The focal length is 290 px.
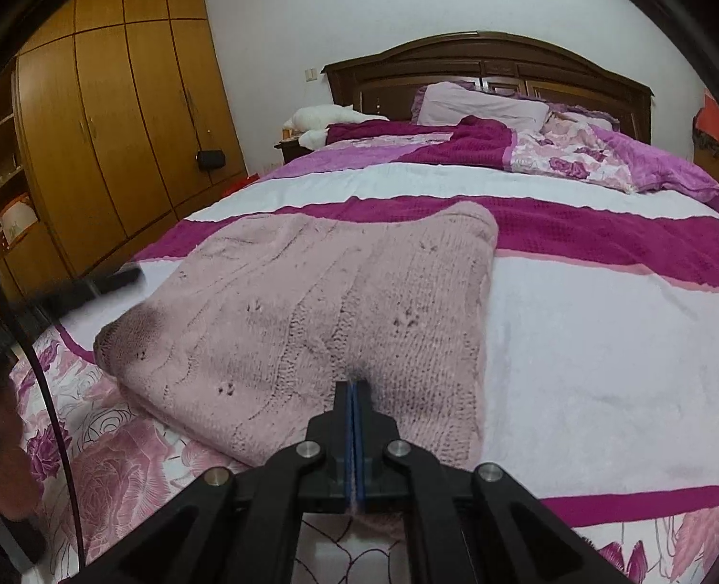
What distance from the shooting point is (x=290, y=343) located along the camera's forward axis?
0.13 m

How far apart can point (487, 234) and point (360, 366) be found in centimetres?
14.7

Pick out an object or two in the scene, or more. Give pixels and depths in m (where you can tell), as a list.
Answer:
- black cable [54,408]
- dark headboard [480,50]
- pale pink knitted sweater [312,294]: 0.149 m
- wooden wardrobe [111,122]
- bed cover [598,323]

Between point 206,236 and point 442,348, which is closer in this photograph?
point 442,348

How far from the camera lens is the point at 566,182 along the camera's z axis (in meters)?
0.39

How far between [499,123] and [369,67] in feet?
3.27

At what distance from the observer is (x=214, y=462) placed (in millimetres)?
111

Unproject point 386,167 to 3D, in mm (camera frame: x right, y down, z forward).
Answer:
(60, -271, 594)

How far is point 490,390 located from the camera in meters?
0.13

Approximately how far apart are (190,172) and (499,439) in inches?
87.80

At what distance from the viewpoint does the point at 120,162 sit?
1.18 metres

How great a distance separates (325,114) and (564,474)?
185.0 centimetres

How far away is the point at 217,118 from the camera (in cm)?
180.9

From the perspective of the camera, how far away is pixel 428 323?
0.407ft

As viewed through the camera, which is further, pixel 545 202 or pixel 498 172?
pixel 498 172

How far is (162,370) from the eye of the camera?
13.8cm

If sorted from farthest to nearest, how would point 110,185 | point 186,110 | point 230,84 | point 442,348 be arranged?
point 230,84
point 186,110
point 110,185
point 442,348

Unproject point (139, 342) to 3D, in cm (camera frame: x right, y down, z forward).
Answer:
(-14.8, 3.1, 15.4)
